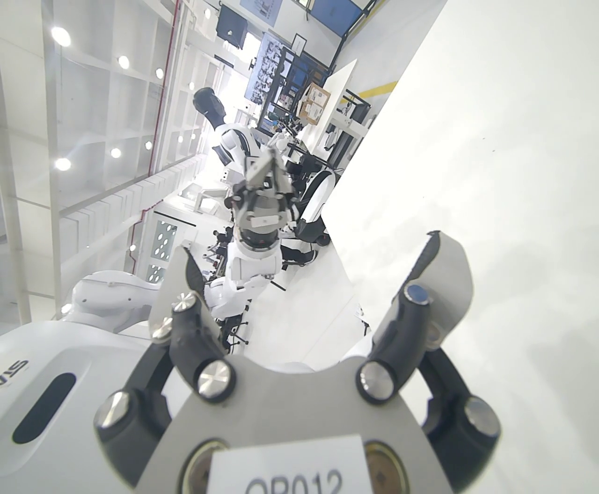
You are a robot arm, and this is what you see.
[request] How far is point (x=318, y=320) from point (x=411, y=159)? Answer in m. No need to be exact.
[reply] 1.7 m
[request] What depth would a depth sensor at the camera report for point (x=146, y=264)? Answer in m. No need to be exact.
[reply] 5.2 m
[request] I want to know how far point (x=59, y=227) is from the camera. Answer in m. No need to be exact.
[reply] 3.3 m
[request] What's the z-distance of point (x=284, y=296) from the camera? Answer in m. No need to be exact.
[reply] 2.9 m
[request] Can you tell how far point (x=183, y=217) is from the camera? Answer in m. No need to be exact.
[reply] 5.2 m
